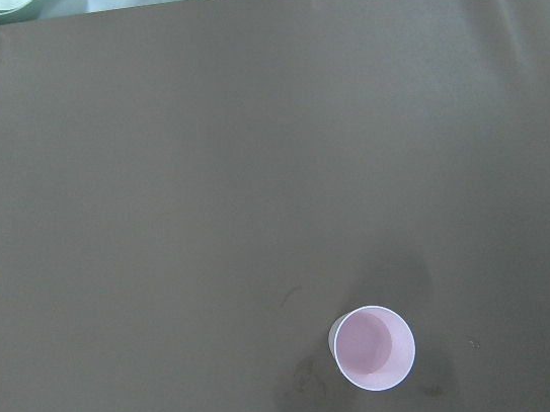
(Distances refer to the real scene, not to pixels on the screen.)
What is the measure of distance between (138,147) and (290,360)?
0.298 m

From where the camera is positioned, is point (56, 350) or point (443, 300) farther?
point (443, 300)

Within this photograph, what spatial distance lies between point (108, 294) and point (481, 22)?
22.32 inches

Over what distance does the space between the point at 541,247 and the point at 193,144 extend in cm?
42.4

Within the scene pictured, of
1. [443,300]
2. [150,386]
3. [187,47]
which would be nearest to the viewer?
[150,386]

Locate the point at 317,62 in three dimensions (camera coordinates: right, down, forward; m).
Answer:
(0.052, -0.178, 0.588)

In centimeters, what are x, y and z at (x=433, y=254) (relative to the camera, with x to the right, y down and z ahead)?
(18.1, 5.6, 54.6)

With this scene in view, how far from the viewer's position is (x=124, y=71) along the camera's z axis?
1.861ft

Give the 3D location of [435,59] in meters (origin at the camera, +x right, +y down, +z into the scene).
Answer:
(0.200, -0.184, 0.600)

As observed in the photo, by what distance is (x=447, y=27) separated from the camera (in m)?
0.611

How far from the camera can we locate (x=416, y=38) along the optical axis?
1.984 feet

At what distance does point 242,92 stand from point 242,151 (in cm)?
7.5

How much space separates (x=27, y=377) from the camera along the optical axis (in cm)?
48.4

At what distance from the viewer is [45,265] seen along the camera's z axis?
51.0 cm

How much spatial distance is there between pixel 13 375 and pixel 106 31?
409mm

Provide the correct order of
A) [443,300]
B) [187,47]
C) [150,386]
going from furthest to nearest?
[187,47] > [443,300] > [150,386]

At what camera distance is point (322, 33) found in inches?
23.50

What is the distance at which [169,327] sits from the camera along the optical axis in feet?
1.660

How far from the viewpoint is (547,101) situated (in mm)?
598

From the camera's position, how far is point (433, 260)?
1.785ft

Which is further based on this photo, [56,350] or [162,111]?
[162,111]

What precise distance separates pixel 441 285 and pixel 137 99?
1.361 feet

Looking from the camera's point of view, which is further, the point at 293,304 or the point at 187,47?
the point at 187,47
